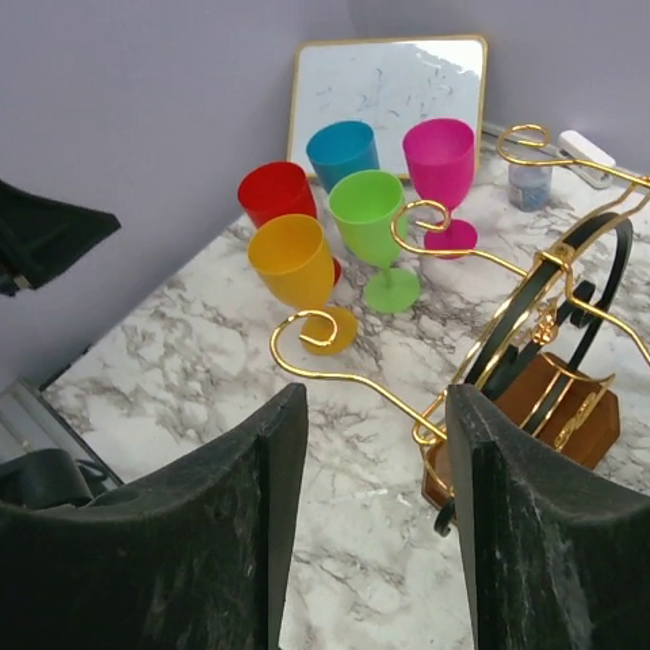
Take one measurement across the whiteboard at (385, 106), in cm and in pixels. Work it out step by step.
Real span: about 29.8 cm
Opposite edges: (291, 106), (482, 106)
Span in pixels = 482 - 291 = 191 px
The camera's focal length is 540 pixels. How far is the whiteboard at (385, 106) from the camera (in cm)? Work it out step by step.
Depth = focal length * real span / span in pixels = 540 * 29.8 / 191 = 84.3 cm
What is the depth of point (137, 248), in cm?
77.2
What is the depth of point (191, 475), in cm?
8.4
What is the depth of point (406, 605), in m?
0.496
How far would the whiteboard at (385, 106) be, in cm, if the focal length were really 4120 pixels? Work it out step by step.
Depth = focal length * real span / span in pixels = 4120 * 29.8 / 191 = 642.8 cm
